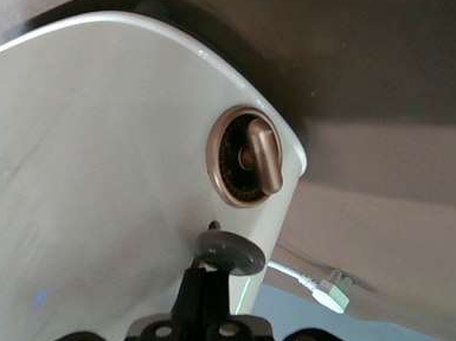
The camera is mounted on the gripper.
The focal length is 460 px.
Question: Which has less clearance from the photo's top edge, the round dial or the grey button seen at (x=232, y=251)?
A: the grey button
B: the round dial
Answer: B

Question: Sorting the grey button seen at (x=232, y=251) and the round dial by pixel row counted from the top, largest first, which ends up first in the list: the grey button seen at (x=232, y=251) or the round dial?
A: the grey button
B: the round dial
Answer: A

